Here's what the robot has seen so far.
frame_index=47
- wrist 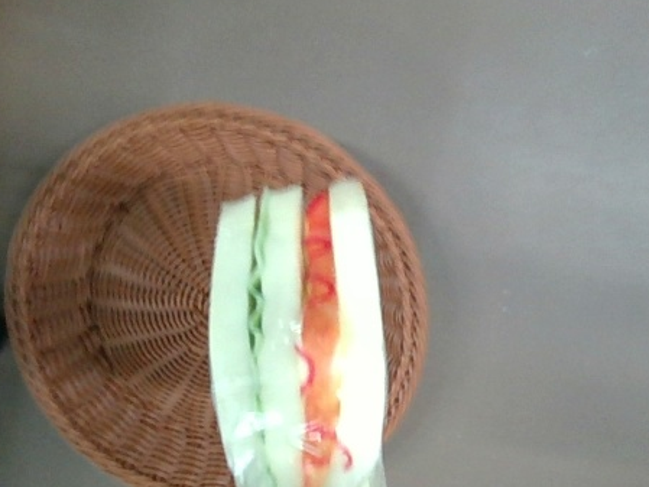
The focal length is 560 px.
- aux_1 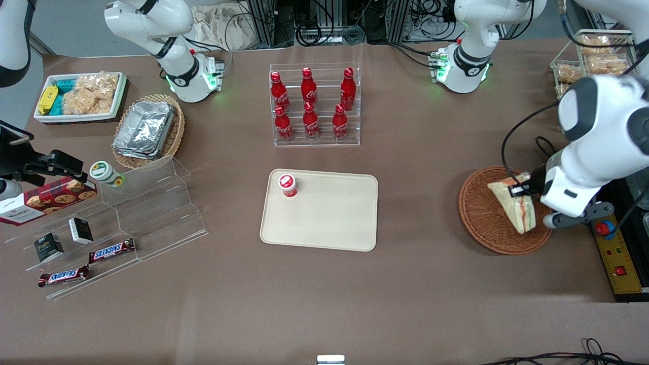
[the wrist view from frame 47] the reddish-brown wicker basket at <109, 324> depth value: 441 millimeters
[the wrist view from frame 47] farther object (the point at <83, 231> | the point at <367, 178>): the point at <83, 231>
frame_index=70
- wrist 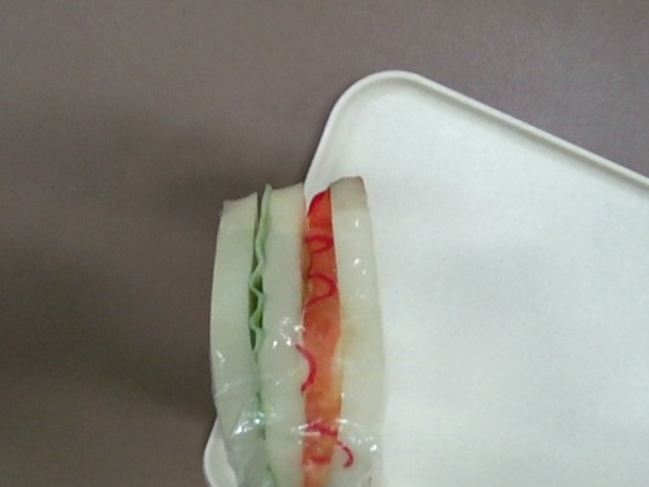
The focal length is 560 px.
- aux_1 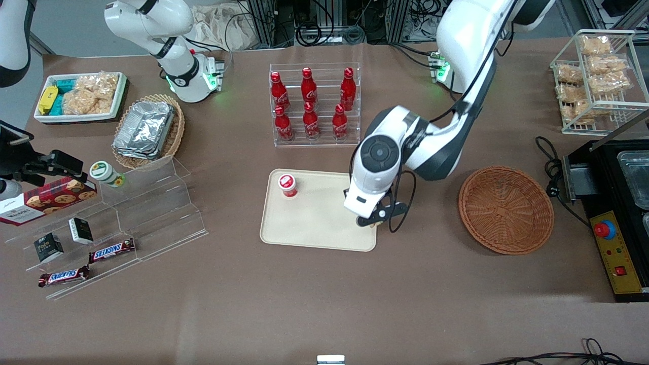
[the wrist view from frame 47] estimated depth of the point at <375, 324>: 126 millimeters
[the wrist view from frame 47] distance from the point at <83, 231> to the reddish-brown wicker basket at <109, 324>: 73 millimeters
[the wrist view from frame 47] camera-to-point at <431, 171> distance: 412 millimeters
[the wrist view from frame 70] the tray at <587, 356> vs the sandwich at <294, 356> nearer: the sandwich
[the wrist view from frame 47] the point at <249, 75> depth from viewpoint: 415 millimeters
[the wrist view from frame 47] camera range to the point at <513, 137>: 403 millimeters
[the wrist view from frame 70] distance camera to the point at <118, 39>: 302 millimeters
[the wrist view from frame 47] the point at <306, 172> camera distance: 388 millimeters
